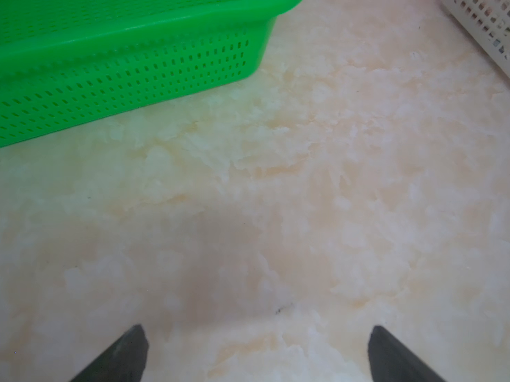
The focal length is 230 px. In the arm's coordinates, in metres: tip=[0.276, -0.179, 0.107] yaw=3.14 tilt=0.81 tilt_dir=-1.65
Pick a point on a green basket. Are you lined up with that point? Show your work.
Green basket: at (38, 66)
Where the gripper would land if lowered vertically: (244, 317)
Gap right in the image ≈ -0.131 m
Gap up in the image ≈ 0.142 m
Image right, in the arm's axes = (cos(yaw), sin(yaw)) = (cos(3.14), sin(3.14)) = (-1.000, 0.002)
Image up, in the arm's axes = (-sin(yaw), cos(yaw)) = (-0.002, -1.000)
Move = gap right × image right + gap up × image up = -0.131 × (-1.000, 0.002) + 0.142 × (-0.002, -1.000) = (0.131, -0.142) m
New position = tip + move = (0.276, -0.179) + (0.131, -0.142) = (0.407, -0.321) m
Length of the move = √(0.131² + (-0.142)²) = 0.193 m
Lined up (within 0.02 m)? 0.193 ≥ 0.02, so no
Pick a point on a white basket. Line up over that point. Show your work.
White basket: at (509, 32)
Where the gripper would land if lowered vertically: (244, 317)
Gap right in the image ≈ 0.292 m
Gap up in the image ≈ 0.271 m
Image right, in the arm's axes = (cos(yaw), sin(yaw)) = (cos(3.14), sin(3.14)) = (-1.000, 0.002)
Image up, in the arm's axes = (-sin(yaw), cos(yaw)) = (-0.002, -1.000)
Move = gap right × image right + gap up × image up = 0.292 × (-1.000, 0.002) + 0.271 × (-0.002, -1.000) = (-0.293, -0.270) m
New position = tip + move = (0.276, -0.179) + (-0.293, -0.270) = (-0.017, -0.449) m
Length of the move = √((-0.293)² + (-0.270)²) = 0.398 m
Lined up before the move (within 0.02 m)? 0.398 ≥ 0.02, so no
